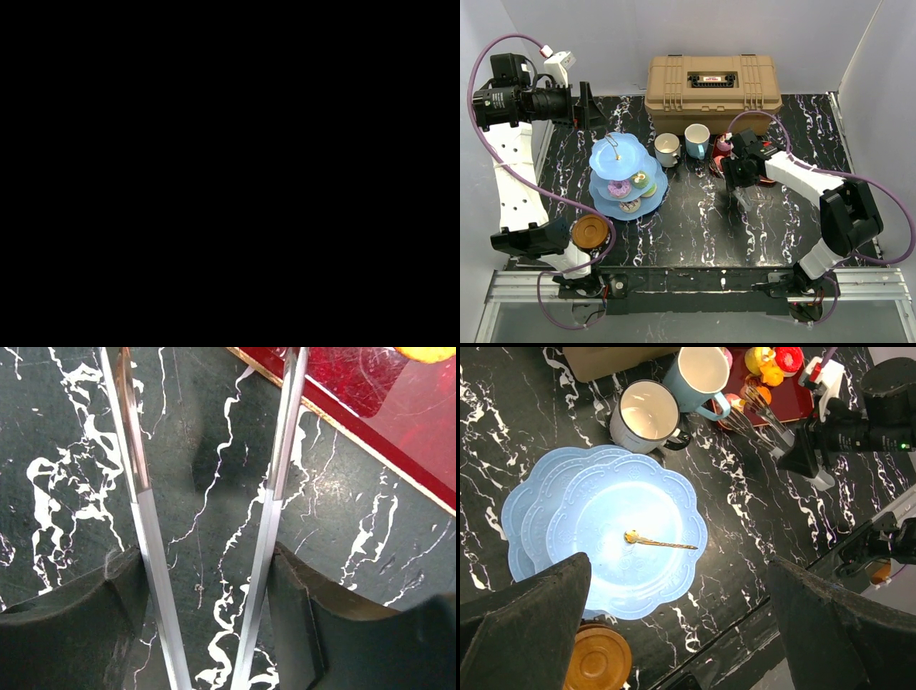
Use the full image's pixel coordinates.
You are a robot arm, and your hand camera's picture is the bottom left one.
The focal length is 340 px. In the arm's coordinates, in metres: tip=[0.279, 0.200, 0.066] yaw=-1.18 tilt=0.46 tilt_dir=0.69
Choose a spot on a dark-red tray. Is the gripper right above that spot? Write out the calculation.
Dark-red tray: pixel (438, 419)
Where the gripper would land: (224, 499)
Offset right in the picture ~ 0.106 m
Offset up in the picture ~ 0.050 m
Picture right, in the arm's axes = (cos(yaw), sin(yaw)) = (cos(-1.18), sin(-1.18)) = (0.381, -0.925)
Picture up, in the arm's axes = (-sin(yaw), cos(yaw)) = (0.925, 0.381)
Move = offset right * picture right + offset up * picture up = 0.106 * (0.381, -0.925) + 0.050 * (0.925, 0.381) = (0.087, -0.079) m
New position = tip + move = (0.279, 0.200) + (0.087, -0.079) = (0.366, 0.121) m
Length of the move = sqrt(0.087**2 + (-0.079)**2) = 0.118 m
Lined up (within 0.02 m)? 0.118 >= 0.02, so no
